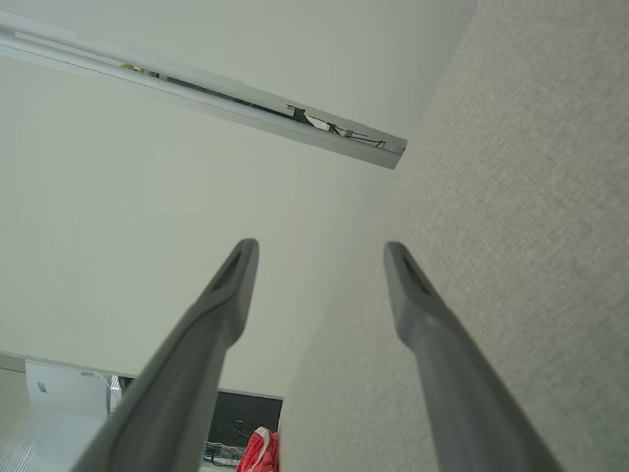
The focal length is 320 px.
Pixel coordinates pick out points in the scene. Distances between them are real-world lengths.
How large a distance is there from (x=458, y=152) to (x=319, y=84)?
1.453ft

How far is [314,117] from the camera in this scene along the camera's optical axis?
65.4 cm

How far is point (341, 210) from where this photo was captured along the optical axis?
76.9cm

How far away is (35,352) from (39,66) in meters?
0.981

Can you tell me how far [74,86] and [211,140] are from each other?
10.81 inches

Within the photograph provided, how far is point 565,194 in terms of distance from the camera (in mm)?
147

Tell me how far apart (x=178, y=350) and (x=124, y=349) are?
124.2 cm

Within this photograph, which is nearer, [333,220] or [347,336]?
[347,336]

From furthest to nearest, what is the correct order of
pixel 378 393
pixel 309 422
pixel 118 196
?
pixel 118 196
pixel 309 422
pixel 378 393

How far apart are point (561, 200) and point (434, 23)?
0.544 m

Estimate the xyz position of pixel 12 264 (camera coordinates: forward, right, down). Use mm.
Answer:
(884, -835, 79)

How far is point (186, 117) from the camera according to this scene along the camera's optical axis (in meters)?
0.655

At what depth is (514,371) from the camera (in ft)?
0.501

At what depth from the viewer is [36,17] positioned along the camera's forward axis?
0.554m

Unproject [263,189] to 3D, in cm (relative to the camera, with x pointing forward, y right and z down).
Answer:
(74.2, -11.8, -10.9)

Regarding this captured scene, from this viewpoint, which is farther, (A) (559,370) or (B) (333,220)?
(B) (333,220)

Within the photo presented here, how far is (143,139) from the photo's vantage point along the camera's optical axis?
683 millimetres

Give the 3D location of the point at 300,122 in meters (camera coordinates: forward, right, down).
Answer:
(0.664, -0.029, -0.235)

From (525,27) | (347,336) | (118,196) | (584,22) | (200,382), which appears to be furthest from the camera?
(118,196)

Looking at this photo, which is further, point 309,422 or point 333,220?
point 333,220

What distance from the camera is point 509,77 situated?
0.687 feet

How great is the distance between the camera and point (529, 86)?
0.188 metres

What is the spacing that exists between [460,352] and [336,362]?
0.354 metres
